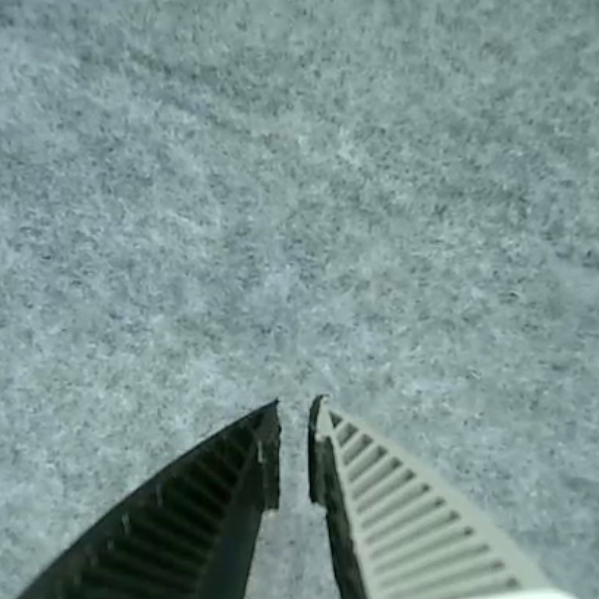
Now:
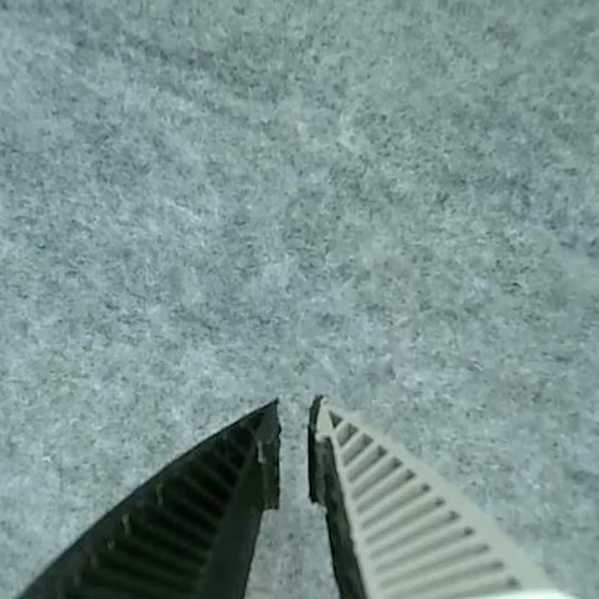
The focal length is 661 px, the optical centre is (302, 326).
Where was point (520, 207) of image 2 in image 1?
[517, 219]
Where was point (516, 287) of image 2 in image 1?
[513, 297]
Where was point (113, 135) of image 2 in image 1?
[117, 148]
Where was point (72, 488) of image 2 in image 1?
[75, 495]
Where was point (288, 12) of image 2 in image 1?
[289, 28]
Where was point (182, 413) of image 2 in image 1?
[185, 421]
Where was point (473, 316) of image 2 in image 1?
[471, 325]
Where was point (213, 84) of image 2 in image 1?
[216, 98]
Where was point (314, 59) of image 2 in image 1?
[315, 73]
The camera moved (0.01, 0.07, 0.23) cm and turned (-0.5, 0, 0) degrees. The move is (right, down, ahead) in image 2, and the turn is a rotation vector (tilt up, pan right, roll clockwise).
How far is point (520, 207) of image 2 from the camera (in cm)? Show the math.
Same point in image 1: (517, 219)
Lens distortion: small
Without the rotation = (517, 219) rotated by (0.5, 0, 0) degrees = (517, 213)
Parallax in y = 213 - 207 = 6 px, too small to triangulate
Estimated depth ~ 13.8 cm
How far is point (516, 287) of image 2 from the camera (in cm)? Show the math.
Same point in image 1: (513, 297)
Lens distortion: small
Without the rotation = (513, 297) rotated by (0.5, 0, 0) degrees = (513, 291)
Parallax in y = 291 - 287 = 4 px, too small to triangulate
Estimated depth ~ 13.9 cm
